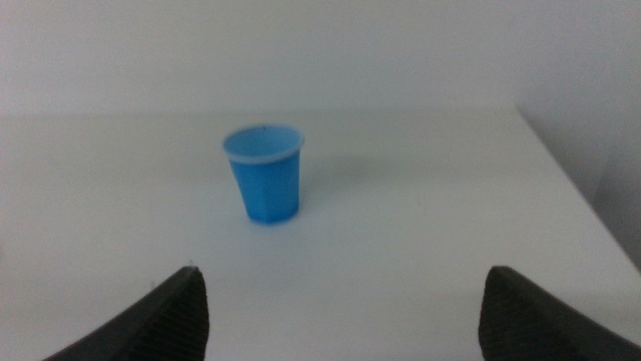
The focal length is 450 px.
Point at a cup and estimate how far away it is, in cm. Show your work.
Pixel: (261, 146)
Edge pixels: (263, 124), (263, 223)
Span in pixels = 223 - 124 = 99 px
Real span ~ 9.0 cm
Depth = focal length * real span / span in pixels = 450 * 9.0 / 99 = 40.9 cm
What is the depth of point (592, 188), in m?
0.683
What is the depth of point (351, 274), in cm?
35.1
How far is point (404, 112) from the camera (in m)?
0.626
